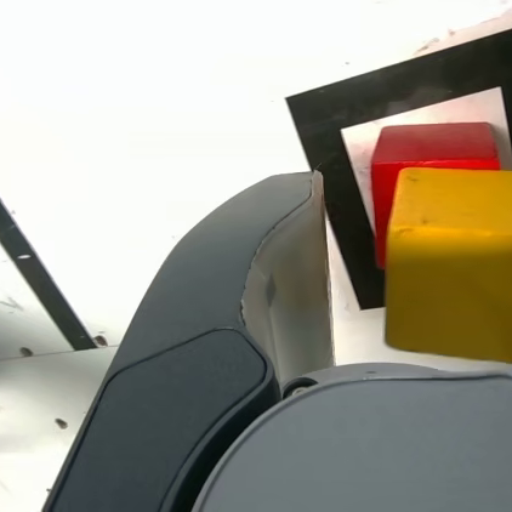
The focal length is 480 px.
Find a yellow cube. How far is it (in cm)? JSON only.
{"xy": [473, 239], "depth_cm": 11.1}
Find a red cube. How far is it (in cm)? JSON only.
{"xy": [425, 144], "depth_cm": 16.1}
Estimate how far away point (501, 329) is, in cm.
11.8
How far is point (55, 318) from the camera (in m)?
0.285
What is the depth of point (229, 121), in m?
0.200
